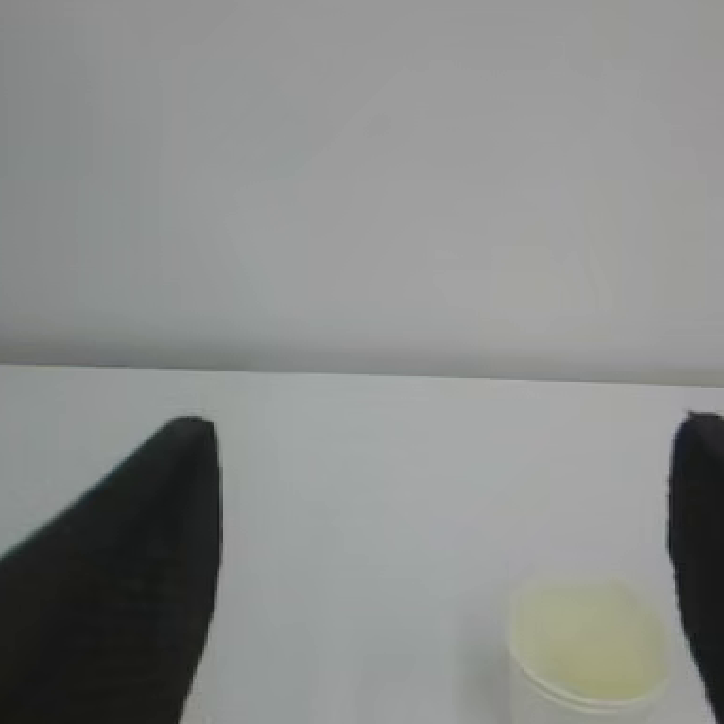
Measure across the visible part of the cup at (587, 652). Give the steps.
Actual span ≈ 7.5 cm
Endpoints: (509, 652), (666, 652)
Span in pixels = 666 - 509 = 157 px
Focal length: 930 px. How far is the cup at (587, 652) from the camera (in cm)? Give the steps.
Depth = focal length × actual span / span in pixels = 930 × 7.5 / 157 = 44.4 cm
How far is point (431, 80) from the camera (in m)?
0.61
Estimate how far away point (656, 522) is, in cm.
60.8
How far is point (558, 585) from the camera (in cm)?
45.6
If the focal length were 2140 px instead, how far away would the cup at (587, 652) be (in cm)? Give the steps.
Depth = focal length × actual span / span in pixels = 2140 × 7.5 / 157 = 102.2 cm
